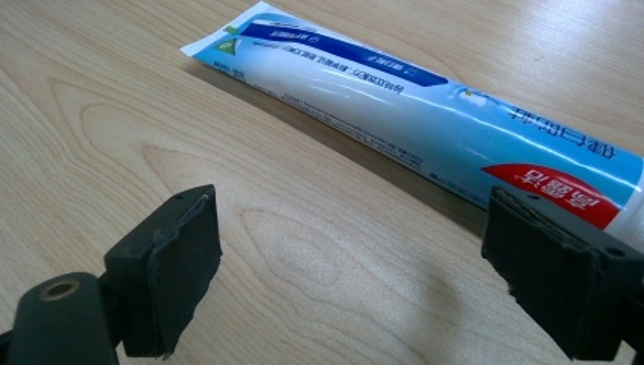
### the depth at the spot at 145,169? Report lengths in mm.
In camera coordinates, the spot at 145,169 has a depth of 140 millimetres.

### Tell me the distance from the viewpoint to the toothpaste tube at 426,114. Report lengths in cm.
In this image, the depth of the toothpaste tube at 426,114 is roughly 11.9 centimetres.

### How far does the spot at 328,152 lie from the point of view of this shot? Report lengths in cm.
From where the picture was taken, the spot at 328,152 is about 14.6 centimetres away.

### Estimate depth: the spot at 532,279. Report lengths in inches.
The camera sees the spot at 532,279 at a depth of 2.9 inches.

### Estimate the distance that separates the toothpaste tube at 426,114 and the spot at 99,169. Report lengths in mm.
The Euclidean distance from the toothpaste tube at 426,114 to the spot at 99,169 measures 135 millimetres.

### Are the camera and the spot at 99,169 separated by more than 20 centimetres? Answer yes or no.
No.

